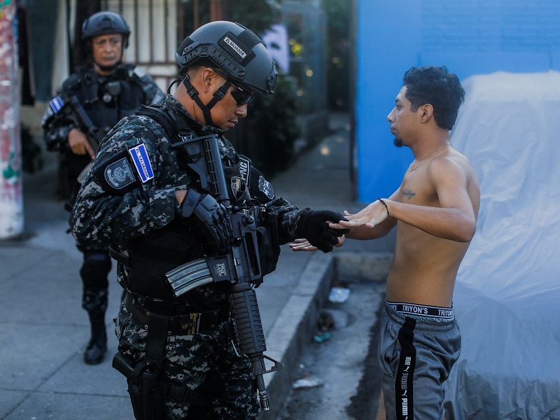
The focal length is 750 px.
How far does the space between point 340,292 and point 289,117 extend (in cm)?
508

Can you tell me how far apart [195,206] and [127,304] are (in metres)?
0.58

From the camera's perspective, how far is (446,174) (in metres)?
2.74

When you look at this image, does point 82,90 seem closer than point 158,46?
Yes

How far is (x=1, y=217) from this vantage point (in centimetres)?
660

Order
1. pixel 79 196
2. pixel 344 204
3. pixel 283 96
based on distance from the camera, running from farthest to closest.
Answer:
pixel 283 96
pixel 344 204
pixel 79 196

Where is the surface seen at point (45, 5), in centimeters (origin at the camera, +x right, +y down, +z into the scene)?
(-300, -262, 957)

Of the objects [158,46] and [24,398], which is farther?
[158,46]

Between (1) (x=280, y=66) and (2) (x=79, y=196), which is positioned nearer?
(2) (x=79, y=196)

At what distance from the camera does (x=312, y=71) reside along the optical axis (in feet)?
45.8

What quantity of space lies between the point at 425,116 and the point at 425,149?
0.13 metres

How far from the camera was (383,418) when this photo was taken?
3328 mm

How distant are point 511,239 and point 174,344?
2.07 meters

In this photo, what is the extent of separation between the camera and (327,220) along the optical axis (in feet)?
8.88

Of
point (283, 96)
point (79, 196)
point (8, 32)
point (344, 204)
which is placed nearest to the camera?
point (79, 196)

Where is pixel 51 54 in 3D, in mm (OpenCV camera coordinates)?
(-2918, -1988, 9564)

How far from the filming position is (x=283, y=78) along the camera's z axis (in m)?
10.8

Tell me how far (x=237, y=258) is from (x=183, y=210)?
283mm

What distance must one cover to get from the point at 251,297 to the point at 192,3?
240 inches

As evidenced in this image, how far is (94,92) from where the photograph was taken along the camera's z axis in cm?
433

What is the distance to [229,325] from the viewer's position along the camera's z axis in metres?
2.68

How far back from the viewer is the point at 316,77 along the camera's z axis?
14.3m

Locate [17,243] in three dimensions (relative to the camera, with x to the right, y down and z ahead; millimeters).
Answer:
(-2338, 296, 6662)
